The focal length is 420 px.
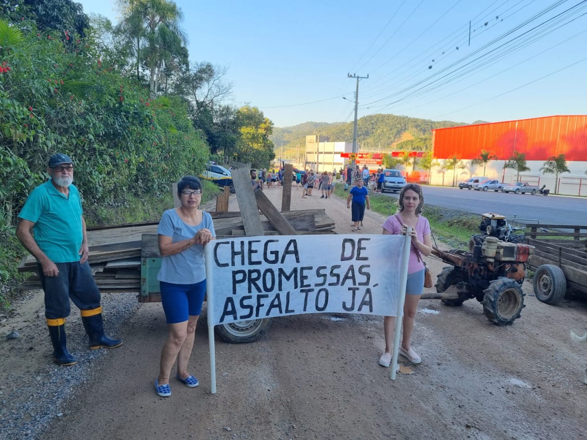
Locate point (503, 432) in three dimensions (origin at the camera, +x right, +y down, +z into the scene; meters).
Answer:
(1.63, 1.65, 3.28)

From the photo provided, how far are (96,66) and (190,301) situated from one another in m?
6.39

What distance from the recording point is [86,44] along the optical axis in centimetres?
796

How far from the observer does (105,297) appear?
20.8ft

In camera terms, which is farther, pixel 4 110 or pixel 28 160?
pixel 28 160

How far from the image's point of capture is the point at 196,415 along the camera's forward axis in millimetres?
3328

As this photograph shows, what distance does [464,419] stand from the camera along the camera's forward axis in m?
3.44

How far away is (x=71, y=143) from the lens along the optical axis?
7.32 meters

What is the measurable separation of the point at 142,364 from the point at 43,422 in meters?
1.06

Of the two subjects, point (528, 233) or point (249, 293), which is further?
point (528, 233)

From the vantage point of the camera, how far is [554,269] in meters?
6.77

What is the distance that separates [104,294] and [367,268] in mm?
4263

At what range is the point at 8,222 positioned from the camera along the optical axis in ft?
19.4

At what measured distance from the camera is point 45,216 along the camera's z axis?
392 cm

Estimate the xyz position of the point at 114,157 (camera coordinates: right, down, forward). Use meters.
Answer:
(-3.89, -1.36, 9.12)

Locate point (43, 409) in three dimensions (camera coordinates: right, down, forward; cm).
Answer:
(-200, 152, 338)

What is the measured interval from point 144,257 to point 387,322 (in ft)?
8.73

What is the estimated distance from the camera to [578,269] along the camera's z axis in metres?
6.59

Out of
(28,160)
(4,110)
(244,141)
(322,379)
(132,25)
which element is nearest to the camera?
(322,379)

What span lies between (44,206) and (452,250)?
5.82m

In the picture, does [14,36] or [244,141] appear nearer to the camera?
[14,36]

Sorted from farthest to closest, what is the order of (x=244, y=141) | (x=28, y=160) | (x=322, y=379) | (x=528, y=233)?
(x=244, y=141)
(x=528, y=233)
(x=28, y=160)
(x=322, y=379)

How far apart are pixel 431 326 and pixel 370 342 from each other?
1.08 meters
